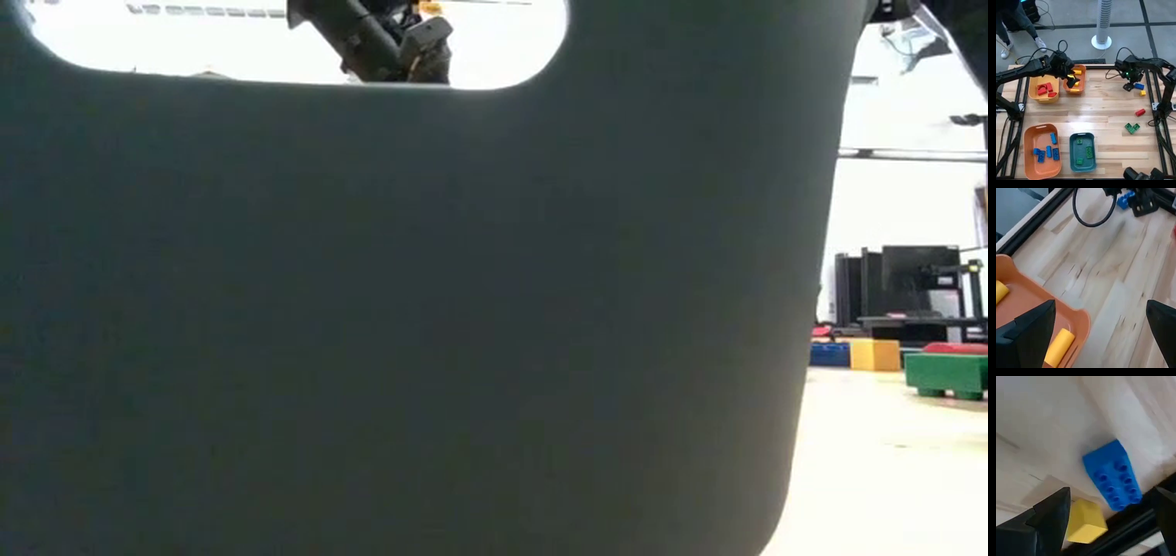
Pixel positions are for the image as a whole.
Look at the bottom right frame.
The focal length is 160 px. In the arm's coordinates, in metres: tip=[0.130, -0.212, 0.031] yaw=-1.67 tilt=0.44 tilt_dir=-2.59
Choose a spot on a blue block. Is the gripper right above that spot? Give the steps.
Blue block: pixel (1114, 478)
Spot straight below the gripper: (1102, 478)
Offset right in the image ≈ 0.010 m
Offset up in the image ≈ -0.003 m
Image right, in the arm's axes = (cos(yaw), sin(yaw)) = (cos(-1.67), sin(-1.67)) = (-0.099, -0.995)
Image up, in the arm's axes = (-sin(yaw), cos(yaw)) = (0.995, -0.099)
Move = offset right × image right + offset up × image up = 0.010 × (-0.099, -0.995) + (-0.003) × (0.995, -0.099) = (-0.004, -0.010) m
New position = tip + move = (0.130, -0.212) + (-0.004, -0.010) = (0.126, -0.222) m
Length of the move = √((-0.004)² + (-0.010)²) = 0.011 m
Lined up (within 0.02 m)? 0.011 < 0.02, so yes
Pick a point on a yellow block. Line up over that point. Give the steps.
Yellow block: pixel (1085, 522)
Spot straight below the gripper: (1102, 478)
Offset right in the image ≈ -0.015 m
Offset up in the image ≈ -0.048 m
Image right, in the arm's axes = (cos(yaw), sin(yaw)) = (cos(-1.67), sin(-1.67)) = (-0.099, -0.995)
Image up, in the arm's axes = (-sin(yaw), cos(yaw)) = (0.995, -0.099)
Move = offset right × image right + offset up × image up = -0.015 × (-0.099, -0.995) + (-0.048) × (0.995, -0.099) = (-0.046, 0.020) m
New position = tip + move = (0.130, -0.212) + (-0.046, 0.020) = (0.084, -0.192) m
Length of the move = √((-0.046)² + 0.020²) = 0.050 m
Lined up already (within 0.02 m)? 0.050 ≥ 0.02, so no
